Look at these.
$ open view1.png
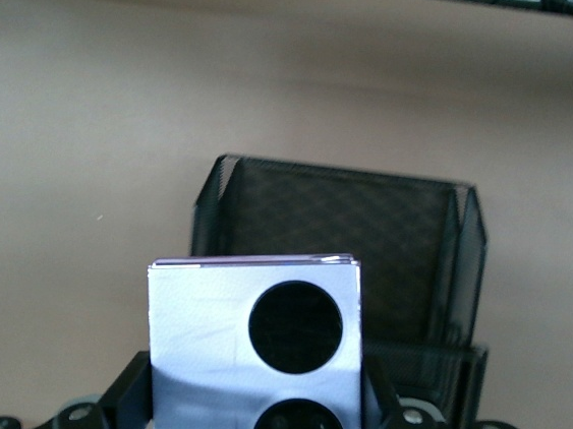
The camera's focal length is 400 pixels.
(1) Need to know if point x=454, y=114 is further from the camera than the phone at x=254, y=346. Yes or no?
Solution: yes
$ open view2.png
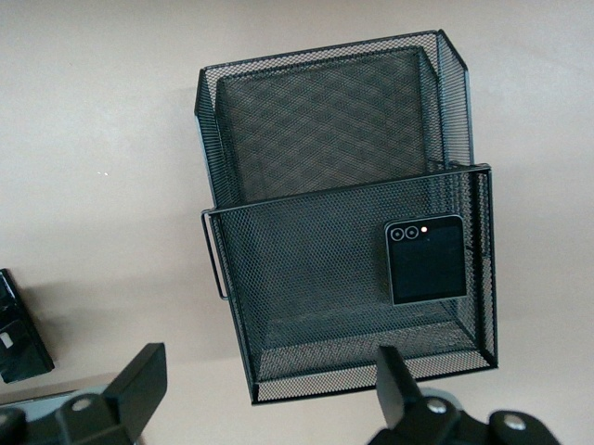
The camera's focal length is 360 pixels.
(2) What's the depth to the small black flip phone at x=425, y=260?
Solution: 0.332 metres.
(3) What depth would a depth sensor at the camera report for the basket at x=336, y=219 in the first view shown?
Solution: Looks like 0.446 metres.
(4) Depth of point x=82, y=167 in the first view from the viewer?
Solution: About 0.475 metres from the camera.
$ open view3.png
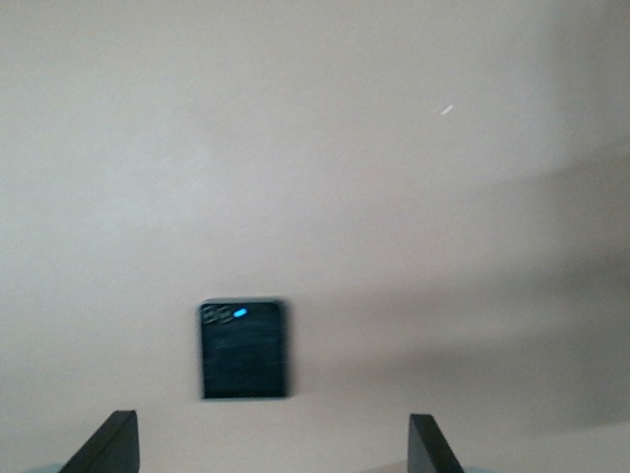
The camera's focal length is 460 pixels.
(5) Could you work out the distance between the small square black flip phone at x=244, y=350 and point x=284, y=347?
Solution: Roughly 0.033 metres.
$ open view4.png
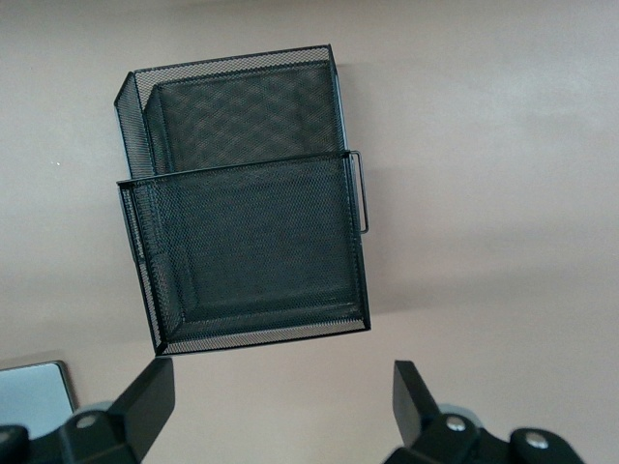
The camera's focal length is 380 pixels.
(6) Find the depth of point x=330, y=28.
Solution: Point x=330, y=28 sits about 0.508 metres away.
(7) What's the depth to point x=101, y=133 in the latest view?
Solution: I'd say 0.528 metres.
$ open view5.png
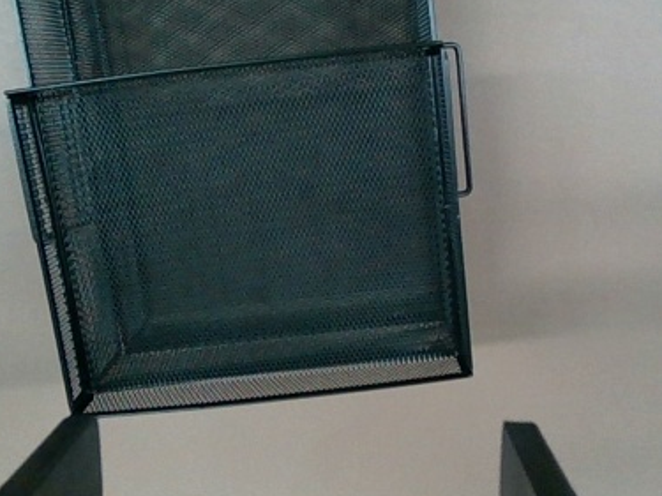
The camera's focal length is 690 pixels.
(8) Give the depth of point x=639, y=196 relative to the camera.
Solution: Its depth is about 0.537 metres.
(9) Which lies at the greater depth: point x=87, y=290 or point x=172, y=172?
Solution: Point x=172, y=172 is further away.
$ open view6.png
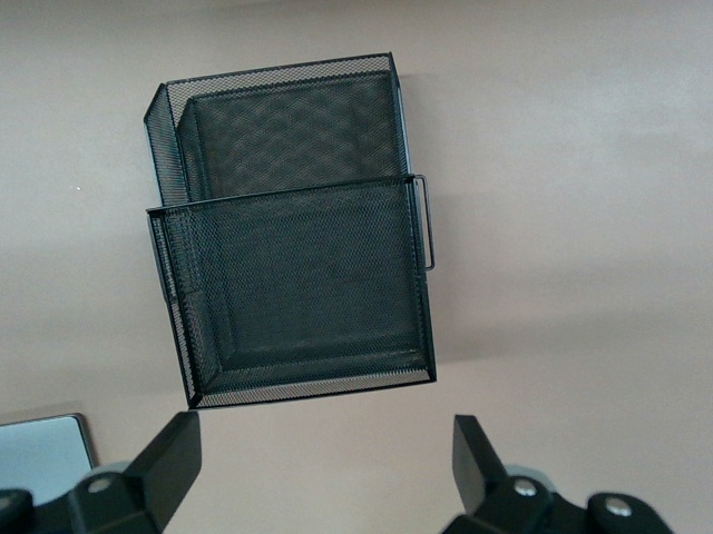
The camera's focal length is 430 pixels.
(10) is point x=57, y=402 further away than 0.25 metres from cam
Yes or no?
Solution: yes
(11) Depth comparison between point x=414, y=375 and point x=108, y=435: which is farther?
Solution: My answer is point x=108, y=435.
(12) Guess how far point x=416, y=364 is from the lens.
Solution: Point x=416, y=364 sits about 0.449 metres away.
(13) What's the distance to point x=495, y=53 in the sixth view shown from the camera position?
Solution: It's roughly 0.510 metres from the lens.
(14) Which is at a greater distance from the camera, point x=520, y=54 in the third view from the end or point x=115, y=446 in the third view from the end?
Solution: Point x=520, y=54 in the third view from the end is deeper.
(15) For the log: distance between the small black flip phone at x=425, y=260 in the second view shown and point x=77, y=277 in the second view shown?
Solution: I get 0.445 metres.
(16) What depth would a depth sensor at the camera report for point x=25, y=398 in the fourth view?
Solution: About 0.589 metres from the camera.
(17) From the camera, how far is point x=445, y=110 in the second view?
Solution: 0.371 metres from the camera.
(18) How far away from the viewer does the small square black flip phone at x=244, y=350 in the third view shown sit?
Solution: Estimated at 0.379 metres.
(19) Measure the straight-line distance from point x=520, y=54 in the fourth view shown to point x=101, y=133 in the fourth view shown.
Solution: Roughly 0.599 metres in a straight line.
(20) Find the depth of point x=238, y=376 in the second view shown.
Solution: It's roughly 0.519 metres from the lens.
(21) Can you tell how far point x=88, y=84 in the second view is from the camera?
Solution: About 0.428 metres.
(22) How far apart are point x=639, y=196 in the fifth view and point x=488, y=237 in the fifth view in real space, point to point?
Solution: I get 0.126 metres.
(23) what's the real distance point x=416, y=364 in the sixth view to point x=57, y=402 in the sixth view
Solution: My estimate is 0.499 metres.
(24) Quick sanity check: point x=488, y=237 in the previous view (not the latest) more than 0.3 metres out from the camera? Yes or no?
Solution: yes
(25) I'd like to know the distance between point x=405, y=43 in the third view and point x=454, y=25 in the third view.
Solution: The distance is about 0.041 metres.
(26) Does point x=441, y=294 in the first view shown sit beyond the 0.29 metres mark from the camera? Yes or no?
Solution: yes
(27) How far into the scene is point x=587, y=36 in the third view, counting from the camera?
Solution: It's about 0.370 metres away.
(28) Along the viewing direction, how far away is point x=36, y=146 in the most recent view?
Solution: 0.530 metres or so.
